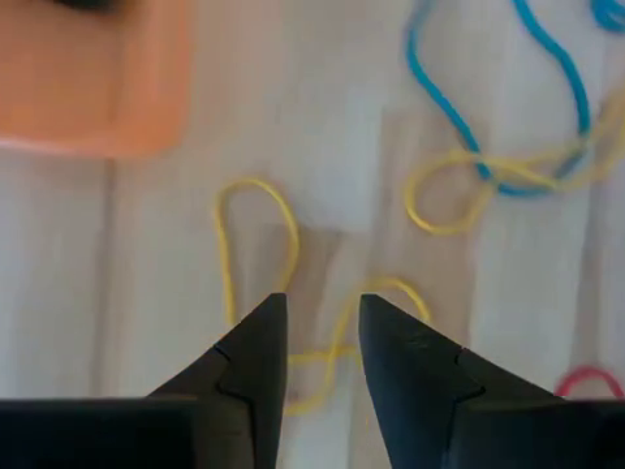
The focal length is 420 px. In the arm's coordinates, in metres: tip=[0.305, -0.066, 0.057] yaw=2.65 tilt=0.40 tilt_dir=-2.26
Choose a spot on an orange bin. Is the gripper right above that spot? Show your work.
Orange bin: pixel (38, 73)
Going straight down, the gripper lands at: (302, 293)
Gap right in the picture: about -0.097 m
Gap up in the picture: about 0.082 m
Picture right, in the arm's axes = (cos(yaw), sin(yaw)) = (cos(2.65), sin(2.65)) = (-0.882, 0.472)
Picture up, in the arm's axes = (-sin(yaw), cos(yaw)) = (-0.472, -0.882)
Move = gap right * picture right + gap up * picture up = -0.097 * (-0.882, 0.472) + 0.082 * (-0.472, -0.882) = (0.047, -0.118) m
Target = tip + move = (0.305, -0.066) + (0.047, -0.118) = (0.352, -0.184) m
Length of the move = sqrt(0.047^2 + (-0.118)^2) = 0.127 m
Lined up (within 0.02 m)? 0.127 >= 0.02, so no
